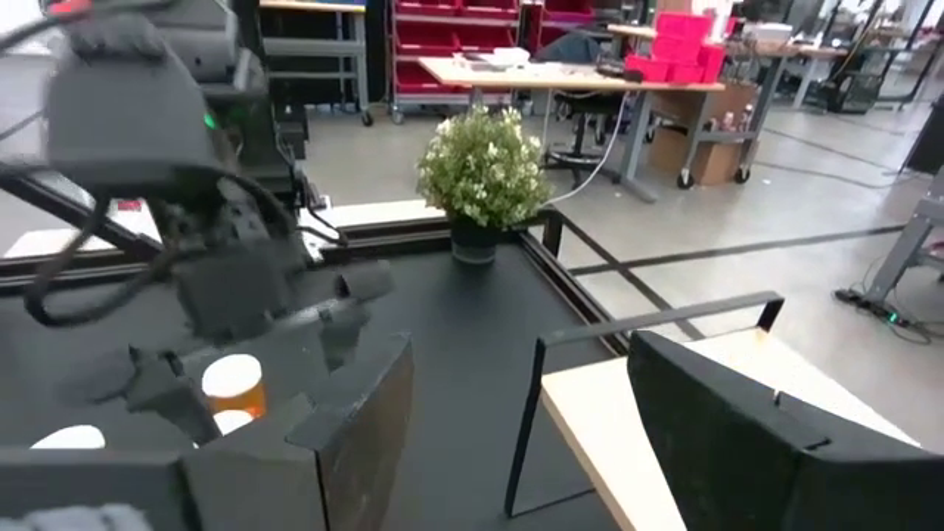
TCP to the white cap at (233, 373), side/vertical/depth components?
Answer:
left: 21.5 cm; down: 17.0 cm; forward: 25.0 cm
